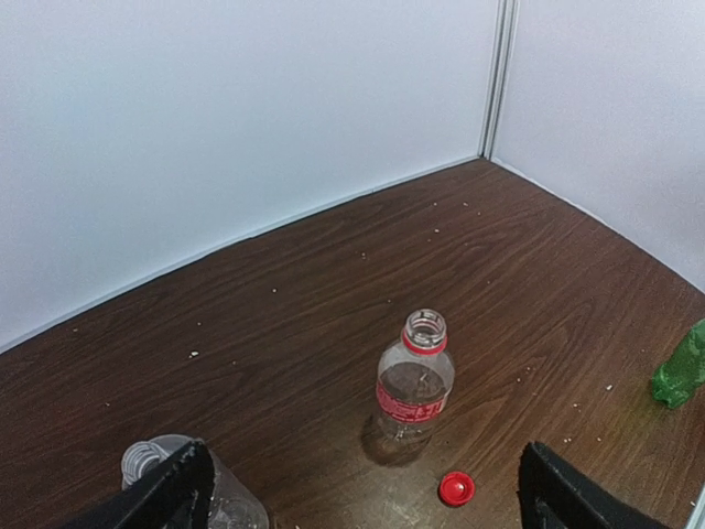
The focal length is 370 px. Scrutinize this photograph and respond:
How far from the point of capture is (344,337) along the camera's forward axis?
0.435m

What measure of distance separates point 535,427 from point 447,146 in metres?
0.635

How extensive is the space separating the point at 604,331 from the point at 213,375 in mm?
509

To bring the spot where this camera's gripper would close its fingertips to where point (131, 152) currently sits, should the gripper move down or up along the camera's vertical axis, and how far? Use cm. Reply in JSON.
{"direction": "up", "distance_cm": 22.0}

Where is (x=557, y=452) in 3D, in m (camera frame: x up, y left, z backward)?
(-0.182, -0.202, -0.316)

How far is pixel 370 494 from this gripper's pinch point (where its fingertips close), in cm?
25.1

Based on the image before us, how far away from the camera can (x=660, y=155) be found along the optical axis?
0.518m

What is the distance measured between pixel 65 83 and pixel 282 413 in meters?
0.476

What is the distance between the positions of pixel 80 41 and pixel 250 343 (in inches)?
17.28

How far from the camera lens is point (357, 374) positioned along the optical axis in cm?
39.7

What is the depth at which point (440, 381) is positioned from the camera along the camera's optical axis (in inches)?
10.41

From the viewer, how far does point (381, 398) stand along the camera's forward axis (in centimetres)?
28.5

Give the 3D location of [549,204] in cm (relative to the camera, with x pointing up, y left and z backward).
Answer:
(14.6, -38.4, -68.5)

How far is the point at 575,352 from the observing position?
412 millimetres

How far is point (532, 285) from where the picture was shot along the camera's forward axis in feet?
1.653

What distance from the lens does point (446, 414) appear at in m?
0.358

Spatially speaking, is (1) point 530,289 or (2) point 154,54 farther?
(1) point 530,289

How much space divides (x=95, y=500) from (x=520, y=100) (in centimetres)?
102.1

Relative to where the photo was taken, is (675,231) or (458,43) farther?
(458,43)

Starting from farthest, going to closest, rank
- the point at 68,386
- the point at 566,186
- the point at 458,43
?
the point at 566,186
the point at 458,43
the point at 68,386

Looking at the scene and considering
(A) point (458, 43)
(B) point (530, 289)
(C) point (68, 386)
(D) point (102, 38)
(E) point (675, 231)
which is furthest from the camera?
(A) point (458, 43)

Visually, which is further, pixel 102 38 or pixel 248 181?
pixel 248 181

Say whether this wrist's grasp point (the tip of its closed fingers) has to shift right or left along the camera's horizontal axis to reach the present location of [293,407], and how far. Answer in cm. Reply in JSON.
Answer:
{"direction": "left", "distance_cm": 7.2}

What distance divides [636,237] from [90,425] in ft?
3.108

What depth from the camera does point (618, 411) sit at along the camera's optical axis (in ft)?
1.129

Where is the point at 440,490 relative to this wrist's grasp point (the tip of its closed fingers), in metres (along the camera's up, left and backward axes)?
(-0.144, -0.071, -0.203)

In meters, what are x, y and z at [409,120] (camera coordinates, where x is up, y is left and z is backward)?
(0.305, -0.093, -0.683)
